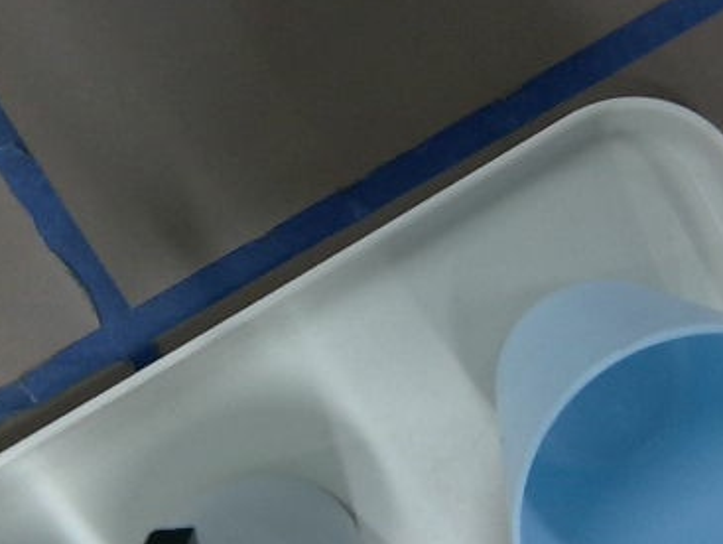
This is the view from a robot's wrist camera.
The surface at x=440, y=509: more than 7 inches from the lens or not? (yes/no) yes
Distance of the surface at x=696, y=373 from the lens? Answer in inches. 9.8
Give the depth of the surface at x=302, y=343 relative to the camera. Answer in inches. 10.0
Need depth of the surface at x=316, y=66 from the camera. Answer in inches. 9.5
How far back from the lens is the surface at x=674, y=58? Answer in inches. 9.6
Looking at this photo, what's the depth of the surface at x=672, y=190? Answer in inches. 9.7
